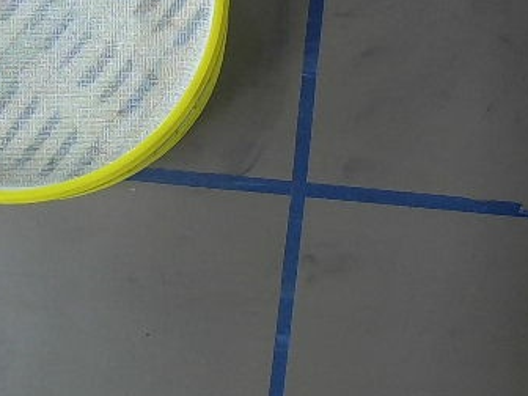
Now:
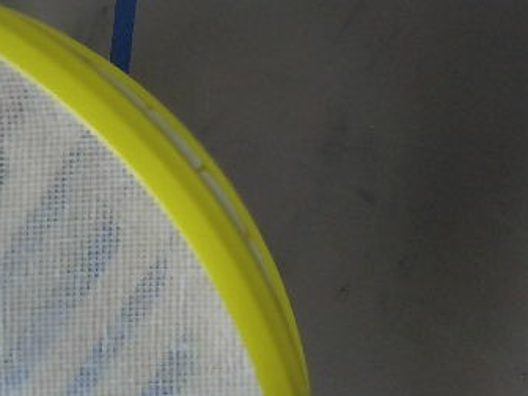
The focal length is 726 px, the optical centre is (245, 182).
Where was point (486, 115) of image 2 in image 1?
out of view
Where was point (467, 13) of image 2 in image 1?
out of view
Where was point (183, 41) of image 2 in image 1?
out of view
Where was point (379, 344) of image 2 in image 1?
[514, 151]
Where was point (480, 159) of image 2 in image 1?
out of view
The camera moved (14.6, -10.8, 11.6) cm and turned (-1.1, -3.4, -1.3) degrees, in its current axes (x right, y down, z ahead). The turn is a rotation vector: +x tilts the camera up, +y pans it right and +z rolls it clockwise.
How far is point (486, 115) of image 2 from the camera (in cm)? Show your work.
In image 1: out of view, so can't triangulate
Depth ~ 35.6 cm
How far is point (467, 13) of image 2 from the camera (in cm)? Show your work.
In image 1: out of view, so can't triangulate
Depth ~ 35.3 cm
